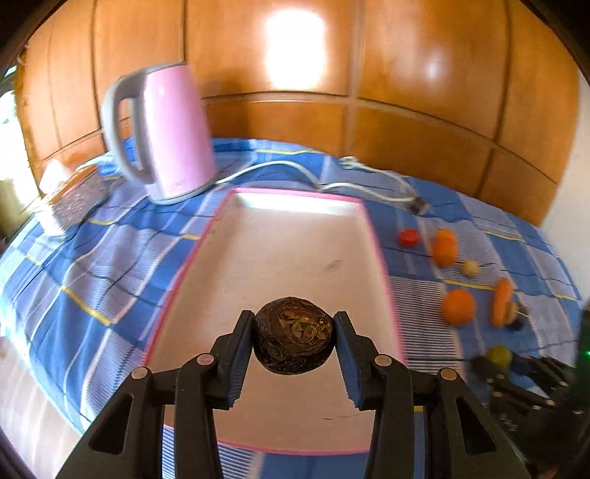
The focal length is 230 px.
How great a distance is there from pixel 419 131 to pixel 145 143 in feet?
1.744

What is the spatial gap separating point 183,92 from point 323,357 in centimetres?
38.1

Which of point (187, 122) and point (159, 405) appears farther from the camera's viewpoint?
point (187, 122)

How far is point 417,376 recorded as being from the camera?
0.221 ft

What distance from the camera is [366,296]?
0.219 meters

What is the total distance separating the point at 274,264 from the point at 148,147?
0.267 meters

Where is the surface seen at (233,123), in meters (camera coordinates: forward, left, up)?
(0.449, 0.140, 0.311)

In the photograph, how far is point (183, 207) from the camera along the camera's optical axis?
329mm

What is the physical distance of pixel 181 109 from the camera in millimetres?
260

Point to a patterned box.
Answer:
[70,195]

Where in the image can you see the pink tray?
(280, 236)

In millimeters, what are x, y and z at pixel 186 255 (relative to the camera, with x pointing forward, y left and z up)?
(252, 129, 1)

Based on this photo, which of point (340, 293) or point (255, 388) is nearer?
point (255, 388)

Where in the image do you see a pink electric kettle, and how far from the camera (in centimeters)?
(164, 133), 26.3 centimeters

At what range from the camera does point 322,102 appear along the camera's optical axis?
0.397 metres

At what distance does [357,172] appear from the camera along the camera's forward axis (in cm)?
43.5

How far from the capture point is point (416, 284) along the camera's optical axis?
0.778 ft

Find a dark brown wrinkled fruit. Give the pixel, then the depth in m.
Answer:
(294,341), 0.096 m

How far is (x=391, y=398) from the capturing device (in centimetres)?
5.4

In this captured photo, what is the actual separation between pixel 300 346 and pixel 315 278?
0.460 feet

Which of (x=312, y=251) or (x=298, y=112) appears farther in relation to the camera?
(x=298, y=112)
